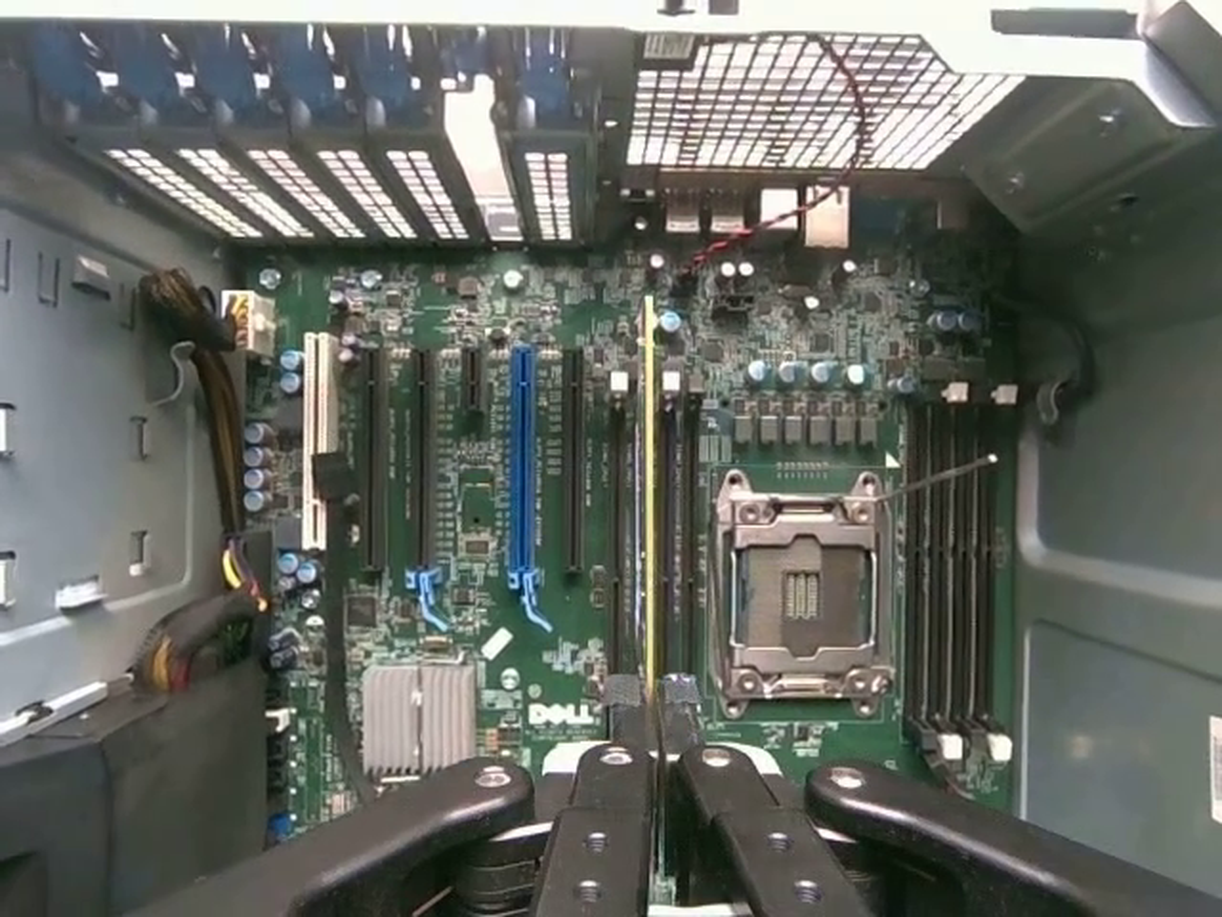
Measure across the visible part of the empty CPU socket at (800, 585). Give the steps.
Real size: about 8.4 cm
Edges: (800, 495), (800, 700)
Size in pixels = 700 - 495 = 205 px
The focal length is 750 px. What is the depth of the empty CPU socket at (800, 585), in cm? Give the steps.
Depth = focal length * real size / size in pixels = 750 * 8.4 / 205 = 30.7 cm
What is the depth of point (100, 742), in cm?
19.3
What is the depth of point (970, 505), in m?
0.315
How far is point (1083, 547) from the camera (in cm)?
28.1
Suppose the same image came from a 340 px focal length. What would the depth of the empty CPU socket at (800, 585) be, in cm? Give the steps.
Depth = focal length * real size / size in pixels = 340 * 8.4 / 205 = 13.9 cm
